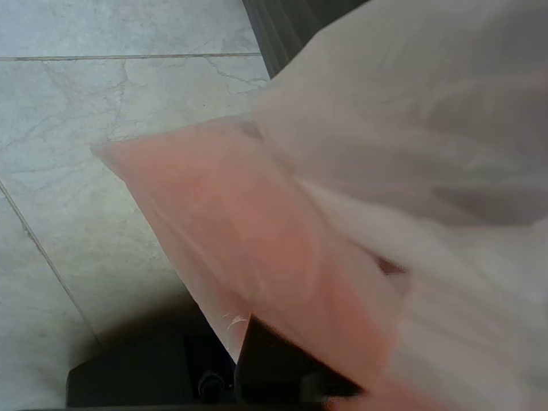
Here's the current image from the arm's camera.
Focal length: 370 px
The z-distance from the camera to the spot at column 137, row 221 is 40.8 cm.
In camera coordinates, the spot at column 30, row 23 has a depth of 25.3 cm.
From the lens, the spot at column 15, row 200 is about 34.5 cm away.
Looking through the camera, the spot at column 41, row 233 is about 38.0 cm away.
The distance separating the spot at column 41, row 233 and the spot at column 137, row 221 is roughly 8.7 cm.
